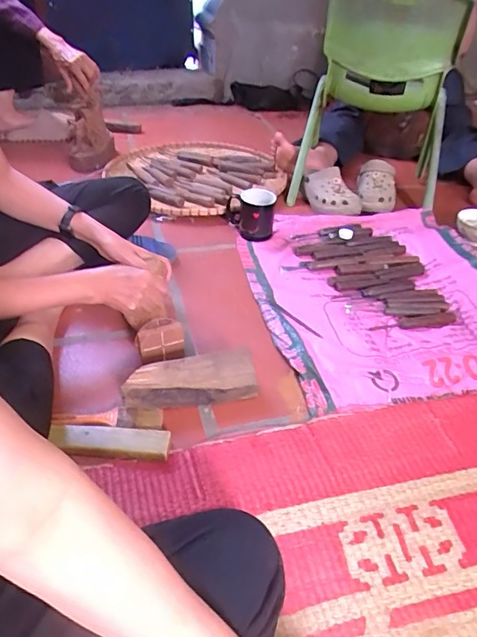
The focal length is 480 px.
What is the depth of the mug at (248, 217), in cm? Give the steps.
Edge pixels: (252, 187), (252, 241)
Physical span: about 12.7 cm
Span in the image = 241 - 187 = 54 px
Depth = focal length * physical span / span in the image = 480 * 12.7 / 54 = 112.9 cm
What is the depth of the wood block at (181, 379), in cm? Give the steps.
Edge pixels: (121, 391), (255, 372)
Physical span: about 20.2 cm
Span in the image = sqrt((255 - 121)^2 + (391 - 372)^2) = 135 px
Depth = focal length * physical span / span in the image = 480 * 20.2 / 135 = 71.8 cm
